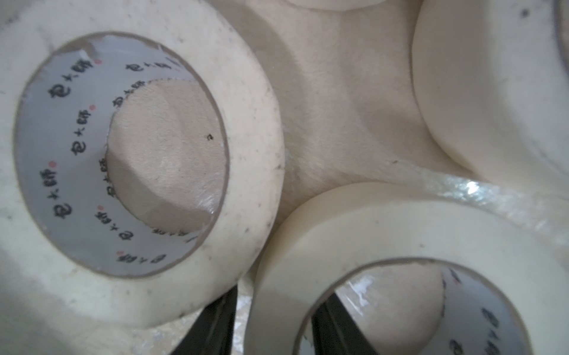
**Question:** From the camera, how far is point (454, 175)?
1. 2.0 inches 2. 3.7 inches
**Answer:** 2.

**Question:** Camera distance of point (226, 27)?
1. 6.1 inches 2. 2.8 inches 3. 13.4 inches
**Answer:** 2.

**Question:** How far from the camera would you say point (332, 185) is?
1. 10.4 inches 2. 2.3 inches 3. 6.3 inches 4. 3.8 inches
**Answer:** 4.

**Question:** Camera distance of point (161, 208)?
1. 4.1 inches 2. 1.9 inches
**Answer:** 1.

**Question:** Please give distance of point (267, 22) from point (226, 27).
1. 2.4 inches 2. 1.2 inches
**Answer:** 2.

